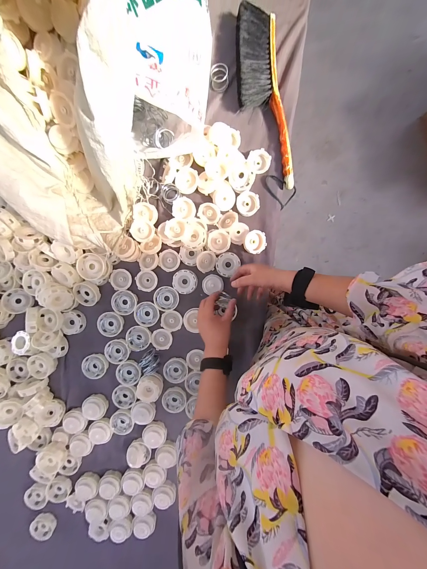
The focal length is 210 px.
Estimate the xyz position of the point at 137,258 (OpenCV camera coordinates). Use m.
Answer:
(-0.183, -0.062, 0.509)

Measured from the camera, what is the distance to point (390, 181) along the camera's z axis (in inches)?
37.03

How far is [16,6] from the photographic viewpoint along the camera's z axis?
0.34m

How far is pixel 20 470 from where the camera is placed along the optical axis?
0.66 meters

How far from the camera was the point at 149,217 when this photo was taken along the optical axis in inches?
19.51

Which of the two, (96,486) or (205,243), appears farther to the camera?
(96,486)

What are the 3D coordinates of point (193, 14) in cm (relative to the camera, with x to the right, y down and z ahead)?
(-3.7, -49.4, 38.8)

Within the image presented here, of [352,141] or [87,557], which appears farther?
[352,141]

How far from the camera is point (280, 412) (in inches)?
8.95

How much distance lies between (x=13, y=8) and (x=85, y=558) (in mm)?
1347

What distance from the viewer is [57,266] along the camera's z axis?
47.9cm

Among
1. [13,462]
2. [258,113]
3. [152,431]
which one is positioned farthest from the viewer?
[13,462]

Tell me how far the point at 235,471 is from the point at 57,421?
52.5 cm

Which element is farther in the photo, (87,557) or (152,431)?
(87,557)

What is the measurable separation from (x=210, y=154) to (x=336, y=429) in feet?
1.73

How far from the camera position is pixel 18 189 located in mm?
366

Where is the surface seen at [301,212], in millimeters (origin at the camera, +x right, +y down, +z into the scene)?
(427, -349, 1028)

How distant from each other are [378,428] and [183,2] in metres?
0.67

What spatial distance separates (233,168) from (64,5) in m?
0.37

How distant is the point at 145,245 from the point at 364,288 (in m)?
0.44

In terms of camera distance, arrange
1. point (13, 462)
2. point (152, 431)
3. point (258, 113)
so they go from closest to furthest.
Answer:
point (258, 113) < point (152, 431) < point (13, 462)

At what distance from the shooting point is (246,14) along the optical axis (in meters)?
0.43

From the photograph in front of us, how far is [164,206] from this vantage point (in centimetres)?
50.4
